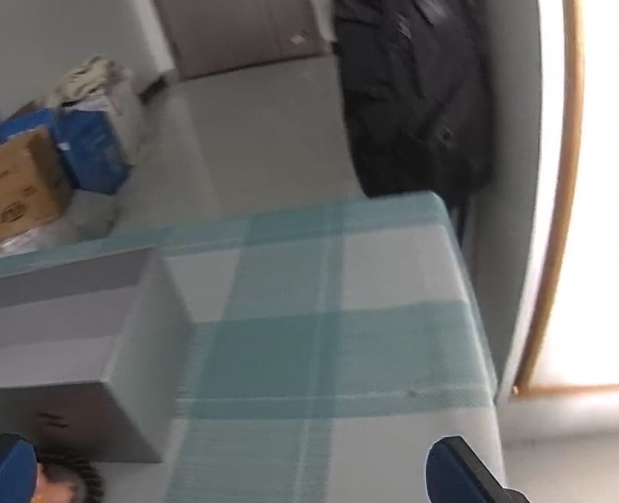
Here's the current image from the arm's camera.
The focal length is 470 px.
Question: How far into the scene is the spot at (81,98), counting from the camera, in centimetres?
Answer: 136.9

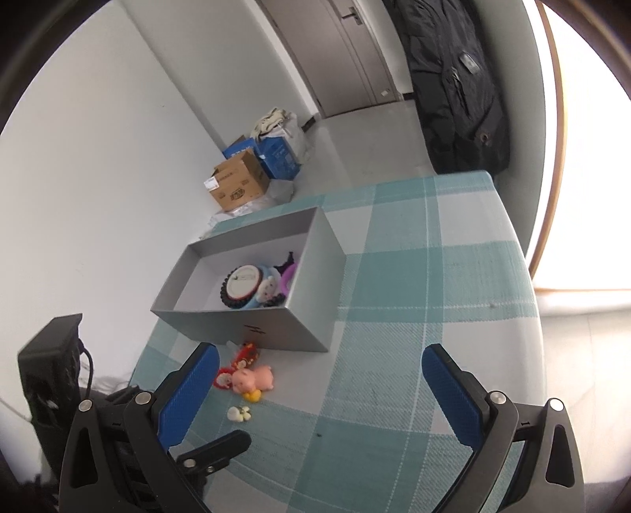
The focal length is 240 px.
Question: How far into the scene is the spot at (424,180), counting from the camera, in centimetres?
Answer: 25.7

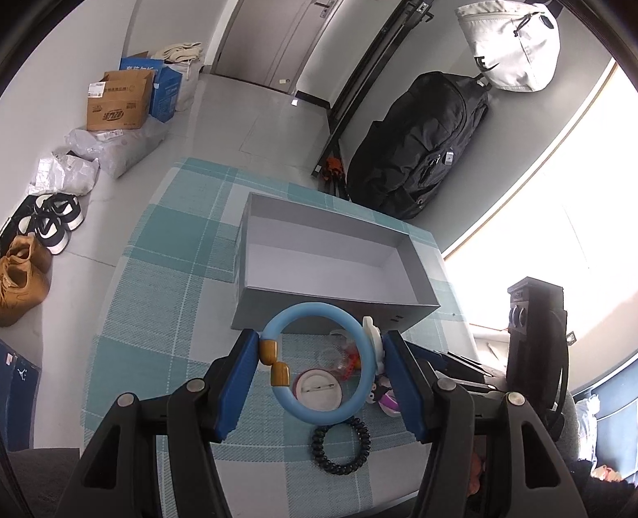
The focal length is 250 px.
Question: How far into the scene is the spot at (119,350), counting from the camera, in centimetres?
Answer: 13.2

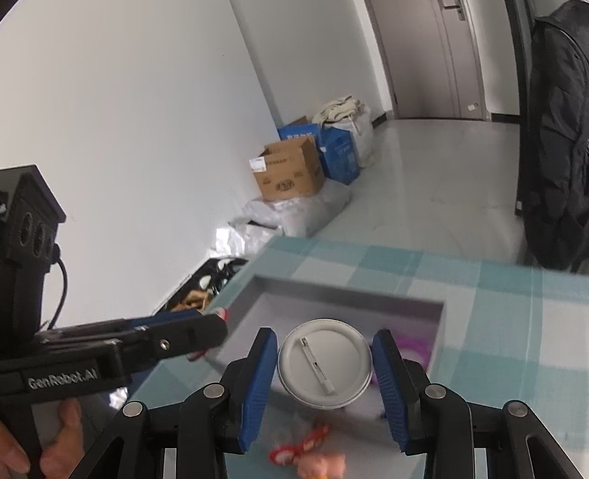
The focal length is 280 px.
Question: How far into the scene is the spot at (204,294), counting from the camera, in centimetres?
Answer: 96.6

